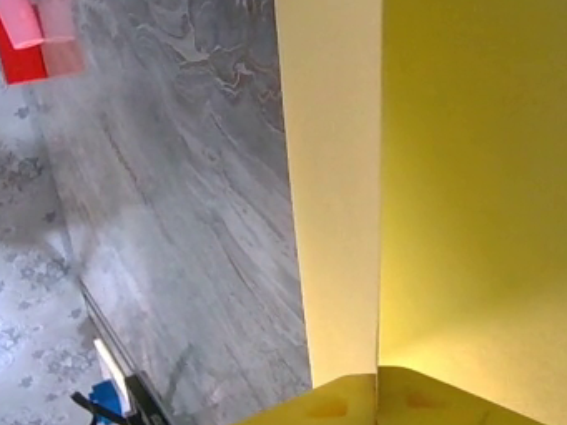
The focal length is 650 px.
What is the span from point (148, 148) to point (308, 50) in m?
0.180

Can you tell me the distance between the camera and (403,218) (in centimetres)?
12.8

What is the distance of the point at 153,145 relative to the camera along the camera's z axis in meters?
0.311

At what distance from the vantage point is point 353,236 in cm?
15.9

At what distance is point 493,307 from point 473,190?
22 millimetres

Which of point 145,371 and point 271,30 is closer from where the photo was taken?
point 271,30

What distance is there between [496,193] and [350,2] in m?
0.053

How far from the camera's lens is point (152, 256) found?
0.385 m

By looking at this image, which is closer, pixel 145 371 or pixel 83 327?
pixel 145 371

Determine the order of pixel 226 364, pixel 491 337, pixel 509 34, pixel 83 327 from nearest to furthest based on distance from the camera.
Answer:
1. pixel 509 34
2. pixel 491 337
3. pixel 226 364
4. pixel 83 327

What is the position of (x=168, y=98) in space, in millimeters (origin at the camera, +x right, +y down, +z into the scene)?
(-46, -46, 267)

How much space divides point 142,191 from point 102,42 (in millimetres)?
81

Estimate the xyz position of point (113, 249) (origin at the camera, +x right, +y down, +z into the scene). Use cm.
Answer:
(-12.3, 2.6, 50.0)

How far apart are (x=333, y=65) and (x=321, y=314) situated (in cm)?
7.7

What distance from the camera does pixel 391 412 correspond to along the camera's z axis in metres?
0.078

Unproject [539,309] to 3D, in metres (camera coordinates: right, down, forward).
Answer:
(0.042, 0.016, 0.104)

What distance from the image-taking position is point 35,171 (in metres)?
0.715

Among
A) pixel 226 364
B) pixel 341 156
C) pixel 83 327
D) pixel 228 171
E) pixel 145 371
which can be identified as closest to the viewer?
pixel 341 156

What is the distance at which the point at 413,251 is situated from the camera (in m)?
0.128

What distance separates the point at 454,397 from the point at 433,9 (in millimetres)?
62

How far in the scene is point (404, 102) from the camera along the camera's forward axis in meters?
0.117

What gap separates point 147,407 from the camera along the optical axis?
54.0cm

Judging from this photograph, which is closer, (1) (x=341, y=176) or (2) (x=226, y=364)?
(1) (x=341, y=176)
